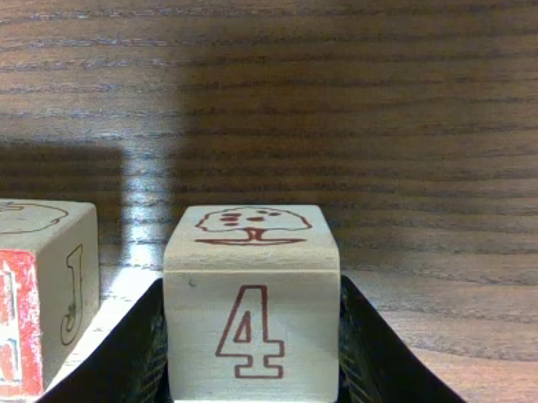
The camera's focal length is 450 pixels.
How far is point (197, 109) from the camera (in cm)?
10.2
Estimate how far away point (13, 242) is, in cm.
8.0
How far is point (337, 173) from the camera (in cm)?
10.3
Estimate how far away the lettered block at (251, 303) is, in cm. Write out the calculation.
Physical size ≈ 3.1 cm
Edge pixels: (164, 303), (339, 303)
Size in the image = 339 - 164 = 175 px
Depth = focal length · physical size / size in the image = 450 · 3.1 / 175 = 8.0 cm
